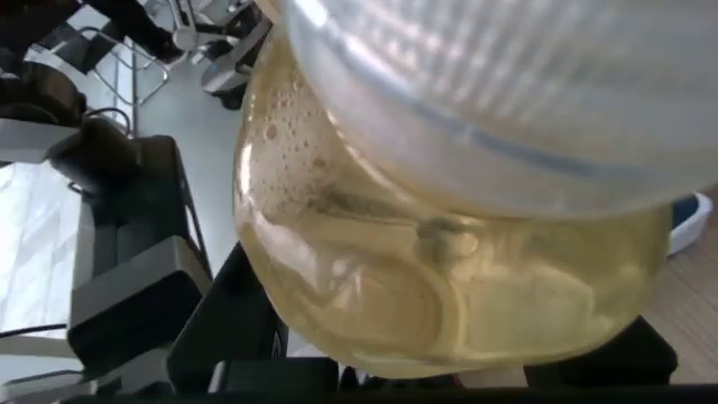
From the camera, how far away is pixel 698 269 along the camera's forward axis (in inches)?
10.87

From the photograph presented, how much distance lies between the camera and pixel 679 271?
281mm

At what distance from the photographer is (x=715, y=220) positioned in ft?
0.92

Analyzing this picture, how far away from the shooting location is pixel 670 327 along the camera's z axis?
10.62 inches

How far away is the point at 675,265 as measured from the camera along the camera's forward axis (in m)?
0.28

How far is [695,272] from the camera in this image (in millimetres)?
277
